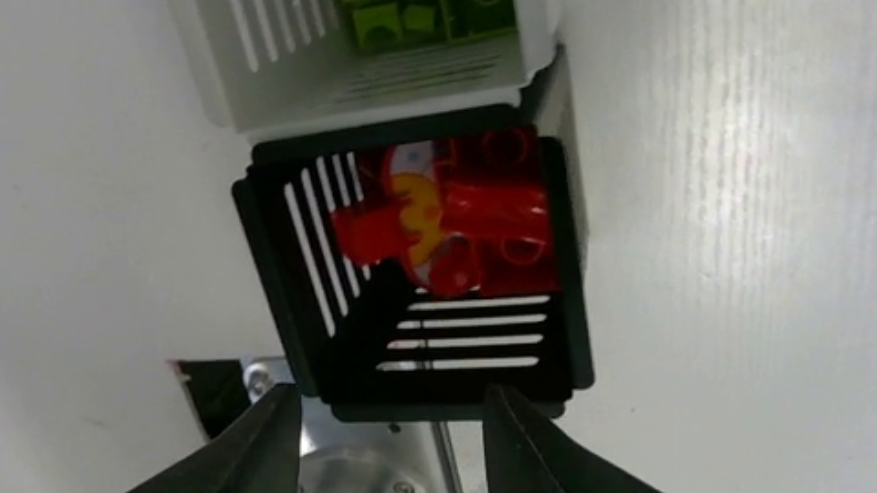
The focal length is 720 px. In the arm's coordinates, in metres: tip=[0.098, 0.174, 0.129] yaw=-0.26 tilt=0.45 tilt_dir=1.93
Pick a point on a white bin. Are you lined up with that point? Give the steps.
White bin: at (278, 70)
Where the gripper would land: (462, 246)
Gap right in the picture ≈ -0.053 m
Gap up in the picture ≈ 0.049 m
Picture right, in the arm's axes = (cos(yaw), sin(yaw)) = (cos(-0.26), sin(-0.26)) = (0.966, -0.257)
Picture up, in the arm's axes = (-sin(yaw), cos(yaw)) = (0.257, 0.966)
Move = gap right × picture right + gap up × picture up = -0.053 × (0.966, -0.257) + 0.049 × (0.257, 0.966) = (-0.039, 0.061) m
New position = tip + move = (0.098, 0.174) + (-0.039, 0.061) = (0.059, 0.235) m
Length of the move = √((-0.039)² + 0.061²) = 0.072 m
Lined up (within 0.02 m)? 0.072 ≥ 0.02, so no
